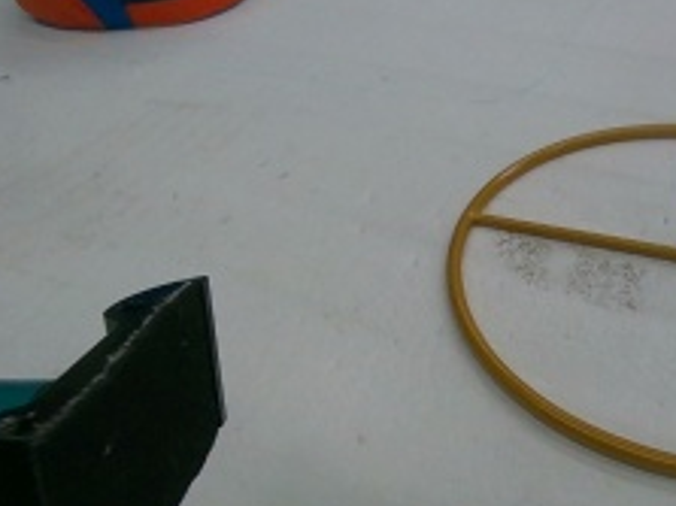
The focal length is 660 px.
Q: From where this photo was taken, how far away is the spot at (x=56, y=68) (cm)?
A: About 41.2 centimetres.
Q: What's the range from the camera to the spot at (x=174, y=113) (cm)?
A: Depth: 33.9 centimetres.
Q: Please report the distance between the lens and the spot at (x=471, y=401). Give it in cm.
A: Somewhere near 17.5 centimetres.
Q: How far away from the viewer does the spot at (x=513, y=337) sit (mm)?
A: About 189 millimetres from the camera.
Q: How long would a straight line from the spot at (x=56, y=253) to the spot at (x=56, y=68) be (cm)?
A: Best guess: 18.9 centimetres.
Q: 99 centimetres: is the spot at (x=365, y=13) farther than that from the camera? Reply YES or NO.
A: NO
